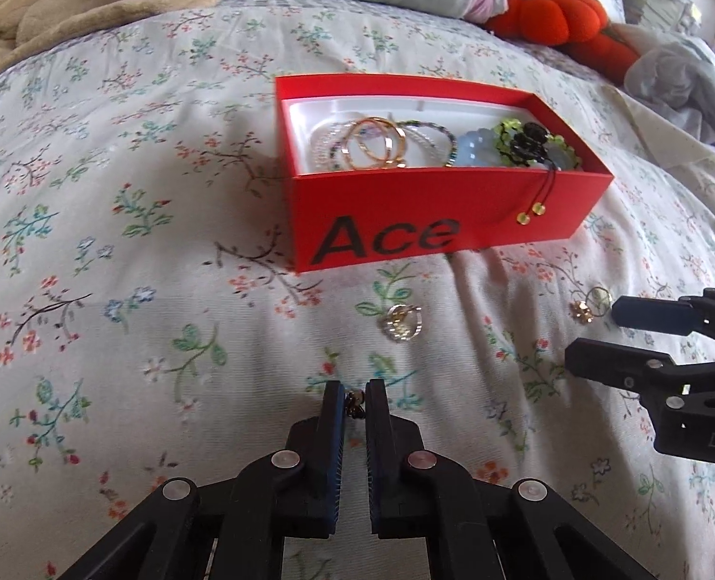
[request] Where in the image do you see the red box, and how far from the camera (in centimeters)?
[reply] (406, 212), 14.5 centimetres
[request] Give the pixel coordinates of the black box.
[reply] No black box in view
